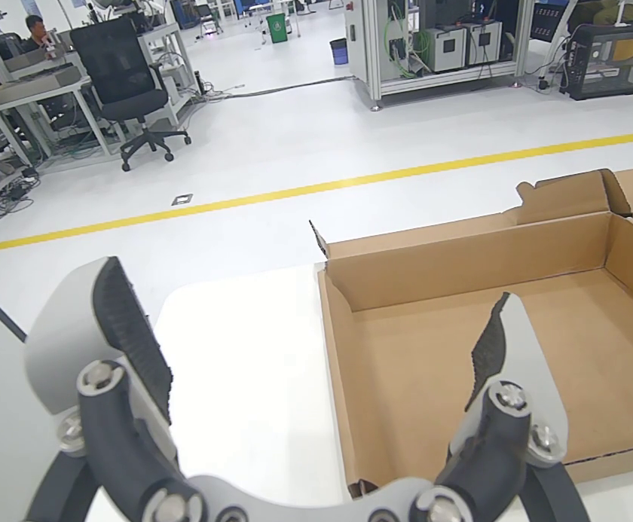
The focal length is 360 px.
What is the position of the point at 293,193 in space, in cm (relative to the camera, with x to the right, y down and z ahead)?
(-13.2, -39.1, 209.9)

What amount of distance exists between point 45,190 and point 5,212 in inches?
13.12

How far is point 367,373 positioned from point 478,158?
206.1cm

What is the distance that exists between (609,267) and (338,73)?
3919 millimetres

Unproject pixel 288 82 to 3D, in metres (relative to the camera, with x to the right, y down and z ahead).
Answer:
(-0.299, -1.894, 3.849)

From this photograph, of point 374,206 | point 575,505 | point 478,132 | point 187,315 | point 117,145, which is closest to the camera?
point 575,505

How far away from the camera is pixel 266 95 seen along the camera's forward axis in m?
3.716

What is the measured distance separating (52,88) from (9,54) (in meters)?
1.042

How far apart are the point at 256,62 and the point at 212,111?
1.512 metres

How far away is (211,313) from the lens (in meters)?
0.448

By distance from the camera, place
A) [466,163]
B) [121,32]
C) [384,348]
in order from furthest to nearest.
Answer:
[121,32] → [466,163] → [384,348]

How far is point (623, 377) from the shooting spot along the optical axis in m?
0.295

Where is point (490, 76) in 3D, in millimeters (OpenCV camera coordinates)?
(1361, -1441, 2829)

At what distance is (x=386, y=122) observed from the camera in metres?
2.657

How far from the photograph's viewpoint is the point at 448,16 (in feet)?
9.635

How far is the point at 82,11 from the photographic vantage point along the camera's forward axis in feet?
11.350

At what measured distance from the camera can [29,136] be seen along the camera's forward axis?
3282 millimetres

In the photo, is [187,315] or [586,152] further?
[586,152]

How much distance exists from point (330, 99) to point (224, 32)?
12.569 feet

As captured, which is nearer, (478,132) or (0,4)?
(478,132)

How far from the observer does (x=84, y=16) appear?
3464 millimetres

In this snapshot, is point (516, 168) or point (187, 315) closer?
point (187, 315)

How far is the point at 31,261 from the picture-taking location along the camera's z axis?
2.003 meters
